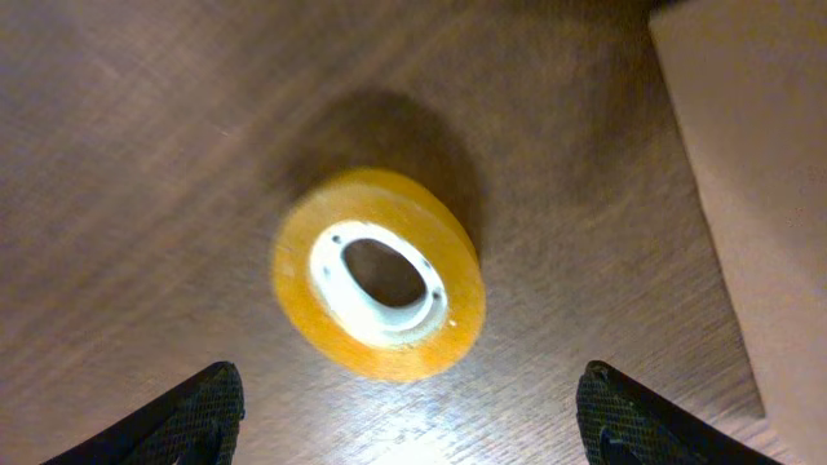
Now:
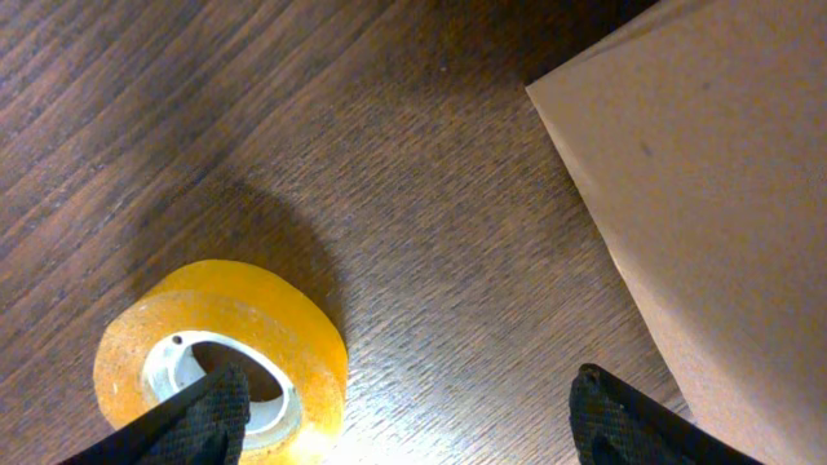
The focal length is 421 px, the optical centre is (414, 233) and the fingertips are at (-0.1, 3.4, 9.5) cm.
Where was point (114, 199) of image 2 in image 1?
[292, 110]
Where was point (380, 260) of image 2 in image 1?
[523, 179]
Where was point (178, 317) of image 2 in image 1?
[349, 209]
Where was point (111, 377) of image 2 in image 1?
[285, 258]
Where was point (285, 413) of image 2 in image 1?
[428, 313]
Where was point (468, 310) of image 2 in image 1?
[602, 235]
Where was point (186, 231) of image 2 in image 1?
[351, 142]
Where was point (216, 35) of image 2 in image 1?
out of view
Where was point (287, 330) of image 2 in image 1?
[444, 230]
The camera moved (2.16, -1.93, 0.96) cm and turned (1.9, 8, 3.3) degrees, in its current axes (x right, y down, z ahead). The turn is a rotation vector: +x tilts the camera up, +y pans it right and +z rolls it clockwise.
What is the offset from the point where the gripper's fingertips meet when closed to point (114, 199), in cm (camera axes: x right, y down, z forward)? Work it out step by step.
In image 1: (292, 110)
Lens distortion: small
Without the rotation = (292, 110) rotated by (-1.9, -8, -3.3) degrees = (220, 128)
Shift in x = 220 - 114 = 106 px
Pixels from centre = 220 - 414 = -194 px
Depth = (focal length * move right - pixels from centre * move ahead) / shift = (421 * 2.16 - (-194) * 0.96) / 106 = (909.36 - (-186.24)) / 106 = 1095.6 / 106 = 10.3 cm
Right of the camera = (x - centre x) * depth / focal length = (114 - 414) * 10.3 / 421 = -7.3 cm
Down from the camera = (y - centre y) * depth / focal length = (199 - 233) * 10.3 / 421 = -0.8 cm
From the fingertips = (right, down, depth) - fingertips = (-7.3, -0.8, 10.3) - (-0.1, 3.4, 9.5) = (-7.2, -4.2, 0.8) cm
Between the fingers? no
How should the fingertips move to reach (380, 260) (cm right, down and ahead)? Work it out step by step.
In image 1: (523, 179)
Lens distortion: small
Without the rotation = (523, 179) rotated by (-1.9, -8, -3.3) degrees = (459, 190)
Shift in x = 459 - 380 = 79 px
Pixels from centre = 459 - 414 = 45 px
Depth = (focal length * move right - pixels from centre * move ahead) / shift = (421 * 2.16 - 45 * 0.96) / 79 = (909.36 - 43.2) / 79 = 866.16 / 79 = 11.0 cm
Right of the camera = (x - centre x) * depth / focal length = (380 - 414) * 11.0 / 421 = -0.9 cm
Down from the camera = (y - centre y) * depth / focal length = (260 - 233) * 11.0 / 421 = 0.7 cm
From the fingertips = (right, down, depth) - fingertips = (-0.9, 0.7, 11.0) - (-0.1, 3.4, 9.5) = (-0.8, -2.7, 1.5) cm
Between the fingers? no
